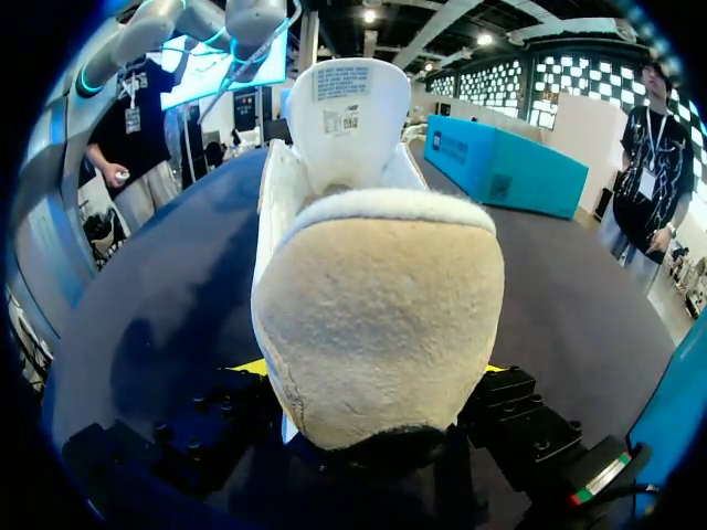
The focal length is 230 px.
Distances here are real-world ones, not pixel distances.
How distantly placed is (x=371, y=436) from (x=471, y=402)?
0.145 feet

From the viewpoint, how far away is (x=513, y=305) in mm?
183

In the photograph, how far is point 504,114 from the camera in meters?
4.684

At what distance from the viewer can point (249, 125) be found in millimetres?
3240

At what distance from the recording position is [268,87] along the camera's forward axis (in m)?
2.776

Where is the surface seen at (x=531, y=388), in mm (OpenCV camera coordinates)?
(61, 44, 64)

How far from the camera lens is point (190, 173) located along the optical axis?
140.1 cm

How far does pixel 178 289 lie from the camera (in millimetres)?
174

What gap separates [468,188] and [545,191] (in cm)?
16.9

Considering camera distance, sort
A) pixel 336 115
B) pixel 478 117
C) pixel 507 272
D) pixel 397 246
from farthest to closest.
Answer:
pixel 478 117 → pixel 507 272 → pixel 336 115 → pixel 397 246

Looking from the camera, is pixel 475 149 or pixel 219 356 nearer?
pixel 219 356

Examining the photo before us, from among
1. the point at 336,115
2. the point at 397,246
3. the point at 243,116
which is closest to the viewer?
the point at 397,246

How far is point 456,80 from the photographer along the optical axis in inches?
189.20

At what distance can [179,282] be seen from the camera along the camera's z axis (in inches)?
7.16

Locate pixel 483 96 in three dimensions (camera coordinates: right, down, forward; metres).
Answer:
(3.400, -5.218, 4.840)

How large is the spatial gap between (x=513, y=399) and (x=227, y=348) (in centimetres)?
17.0

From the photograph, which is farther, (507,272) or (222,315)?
(507,272)

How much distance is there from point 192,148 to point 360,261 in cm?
307.3

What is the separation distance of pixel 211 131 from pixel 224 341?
3734 millimetres

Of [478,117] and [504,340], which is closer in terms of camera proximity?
[504,340]

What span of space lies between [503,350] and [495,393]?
10.2 cm

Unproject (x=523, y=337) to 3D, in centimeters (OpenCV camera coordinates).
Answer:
(12.6, 5.4, 15.5)

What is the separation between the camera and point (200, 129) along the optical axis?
1890 millimetres
